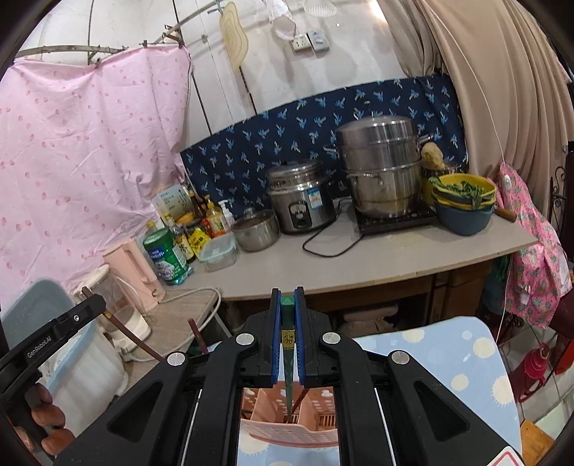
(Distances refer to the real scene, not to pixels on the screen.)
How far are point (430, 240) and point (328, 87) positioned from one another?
851 mm

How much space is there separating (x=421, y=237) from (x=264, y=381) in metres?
0.701

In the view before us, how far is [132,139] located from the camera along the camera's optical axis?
2.450 ft

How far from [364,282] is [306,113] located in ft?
2.508

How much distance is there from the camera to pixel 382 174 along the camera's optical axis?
60.0 cm

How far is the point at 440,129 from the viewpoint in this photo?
0.719 meters

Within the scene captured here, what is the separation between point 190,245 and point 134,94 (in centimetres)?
80.6

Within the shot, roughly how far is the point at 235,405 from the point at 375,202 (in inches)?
28.04

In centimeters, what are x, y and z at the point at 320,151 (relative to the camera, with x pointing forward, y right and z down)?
(95.7, 14.3, -41.1)

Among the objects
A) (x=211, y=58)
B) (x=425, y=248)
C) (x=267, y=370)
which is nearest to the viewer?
(x=267, y=370)

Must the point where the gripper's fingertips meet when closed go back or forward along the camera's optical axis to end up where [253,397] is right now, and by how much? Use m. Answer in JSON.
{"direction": "forward", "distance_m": 0.149}

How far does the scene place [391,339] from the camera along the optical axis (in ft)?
1.278

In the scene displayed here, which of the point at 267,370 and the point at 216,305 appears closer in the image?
the point at 267,370

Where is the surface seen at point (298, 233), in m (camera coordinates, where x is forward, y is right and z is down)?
(0.881, 0.039, -0.028)

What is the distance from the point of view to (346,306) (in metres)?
0.721

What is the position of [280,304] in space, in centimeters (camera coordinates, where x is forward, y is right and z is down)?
(10.7, -0.4, 3.1)

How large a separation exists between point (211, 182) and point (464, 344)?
50.03 inches

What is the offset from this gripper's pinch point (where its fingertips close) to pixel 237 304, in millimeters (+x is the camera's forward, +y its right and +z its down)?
(695, -200, 209)

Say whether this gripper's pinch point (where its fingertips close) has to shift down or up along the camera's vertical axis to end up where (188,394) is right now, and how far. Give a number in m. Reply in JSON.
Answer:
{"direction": "down", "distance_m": 0.018}

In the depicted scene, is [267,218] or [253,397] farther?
[267,218]

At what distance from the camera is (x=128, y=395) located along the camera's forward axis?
43 mm

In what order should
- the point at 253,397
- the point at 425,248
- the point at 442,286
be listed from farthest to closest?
1. the point at 442,286
2. the point at 425,248
3. the point at 253,397

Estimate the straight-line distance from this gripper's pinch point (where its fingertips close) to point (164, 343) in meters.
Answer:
0.523

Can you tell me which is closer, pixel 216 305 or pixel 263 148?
pixel 216 305

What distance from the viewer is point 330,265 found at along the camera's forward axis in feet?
2.110

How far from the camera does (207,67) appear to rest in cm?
89.9

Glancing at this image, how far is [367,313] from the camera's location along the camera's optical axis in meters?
1.000
